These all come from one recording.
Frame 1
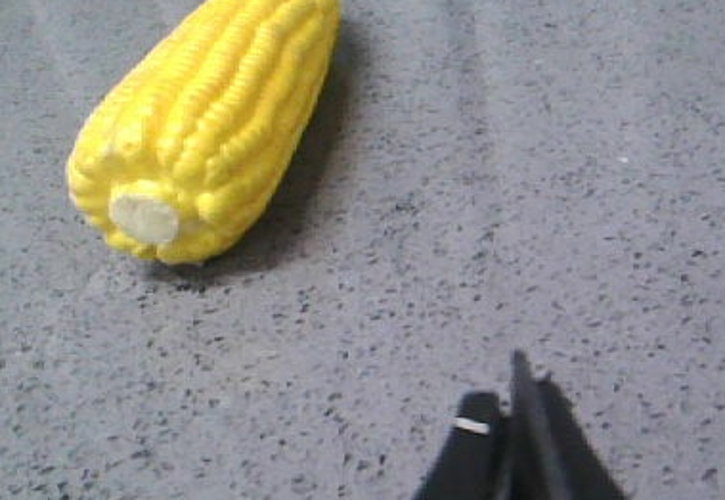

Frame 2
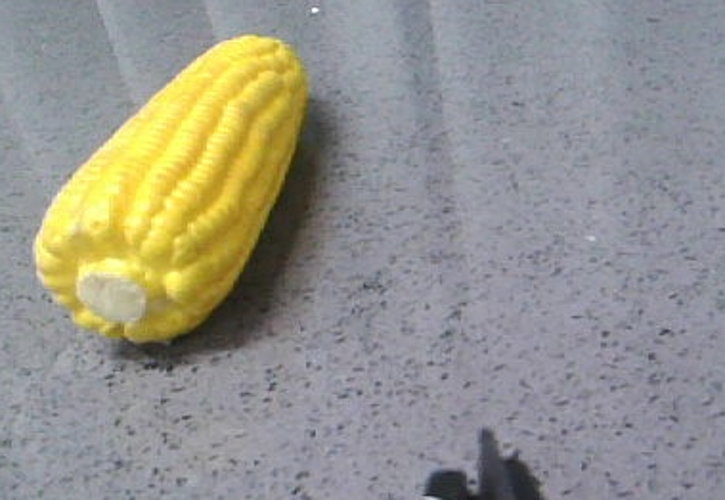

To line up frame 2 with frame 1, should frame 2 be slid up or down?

up

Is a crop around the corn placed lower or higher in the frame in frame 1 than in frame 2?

higher

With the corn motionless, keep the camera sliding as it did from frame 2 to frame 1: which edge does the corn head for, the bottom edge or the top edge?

the top edge

